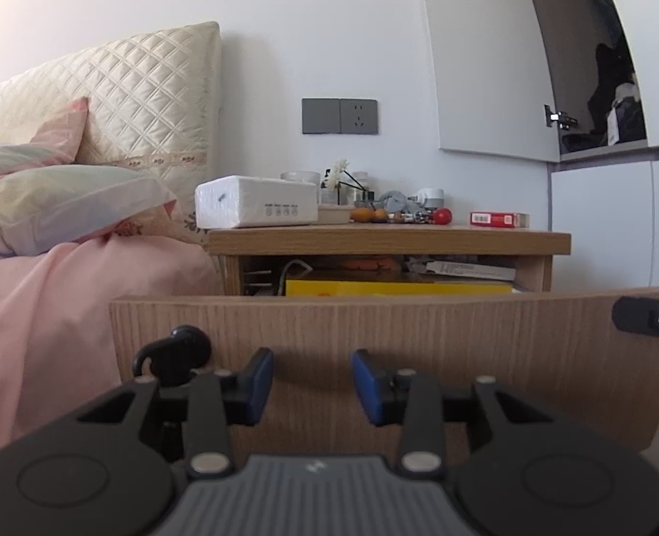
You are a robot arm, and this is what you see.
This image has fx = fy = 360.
[INFO] less depth (the black knob at column 183, row 344 vs the red packet at column 499, row 218): the black knob
[INFO] the pink cover at column 30, row 314 depth from viewpoint: 17.8 centimetres
[INFO] the white tissue box at column 256, row 200 z-depth: 38.3 centimetres
[INFO] the red ball at column 443, row 215 vs the point at column 373, row 184 nearer: the red ball at column 443, row 215
[INFO] lens-to-point at column 131, row 254 distance: 37.4 centimetres
[INFO] farther target (the point at column 190, row 49, the point at column 420, row 351): the point at column 190, row 49
[INFO] the point at column 558, row 157 vs the point at column 288, row 319 nearer: the point at column 288, row 319
[INFO] the point at column 517, row 378 z-depth: 15.5 centimetres
